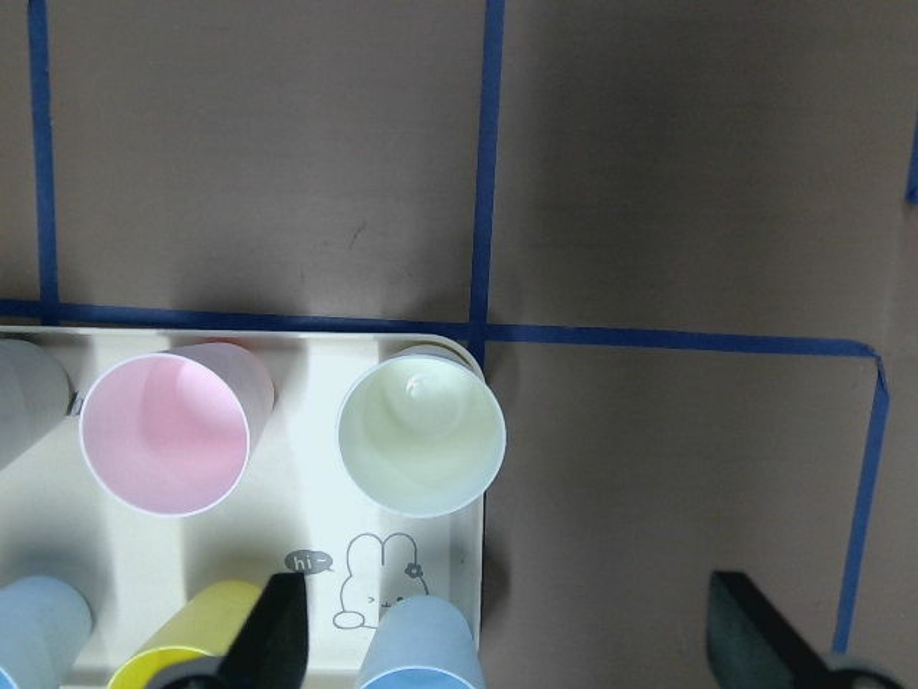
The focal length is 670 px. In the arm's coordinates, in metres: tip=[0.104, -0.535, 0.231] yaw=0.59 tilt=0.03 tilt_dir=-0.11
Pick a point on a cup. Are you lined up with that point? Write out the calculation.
Cup: at (174, 419)
Where the gripper would land: (482, 418)
Offset right in the picture ≈ -0.165 m
Offset up in the picture ≈ -0.004 m
Picture right, in the arm's axes = (cos(yaw), sin(yaw)) = (cos(0.59), sin(0.59)) = (0.831, 0.556)
Picture up, in the arm's axes = (-sin(yaw), cos(yaw)) = (-0.556, 0.831)
Move = offset right × picture right + offset up × picture up = -0.165 × (0.831, 0.556) + (-0.004) × (-0.556, 0.831) = (-0.135, -0.095) m
Target = tip + move = (0.104, -0.535) + (-0.135, -0.095) = (-0.031, -0.630) m
Length of the move = √((-0.135)² + (-0.095)²) = 0.165 m
Lined up (within 0.02 m)? 0.165 ≥ 0.02, so no
